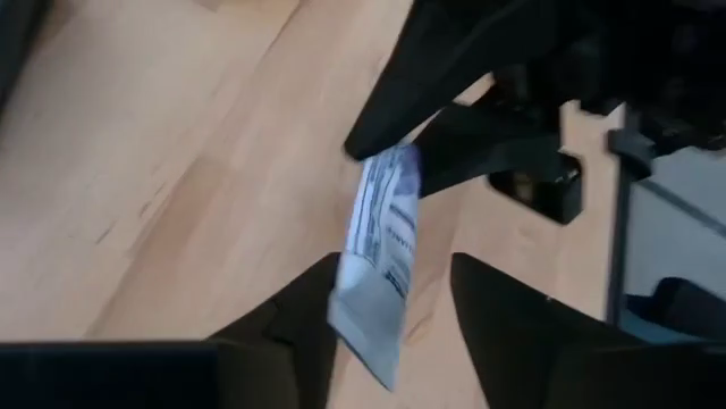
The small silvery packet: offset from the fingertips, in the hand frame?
left 10 millimetres, up 7 millimetres, back 11 millimetres
